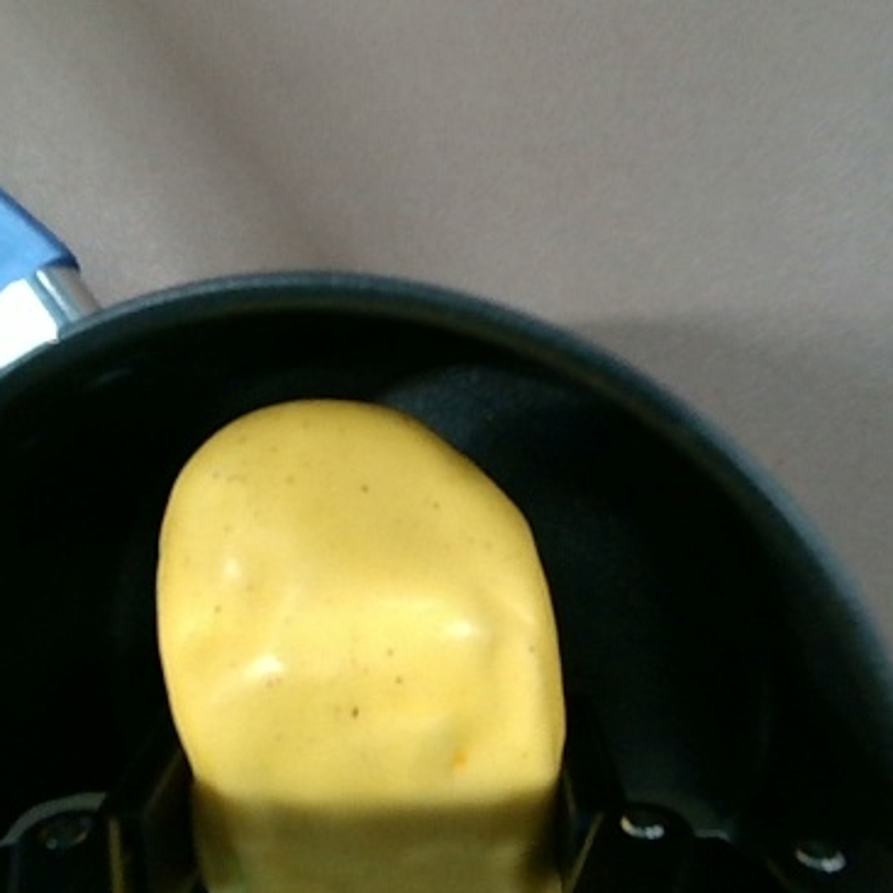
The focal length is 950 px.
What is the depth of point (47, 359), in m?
0.129
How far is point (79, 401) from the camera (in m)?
0.146
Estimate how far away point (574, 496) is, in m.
0.198
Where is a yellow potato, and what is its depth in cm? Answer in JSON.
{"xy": [359, 659], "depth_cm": 12.5}
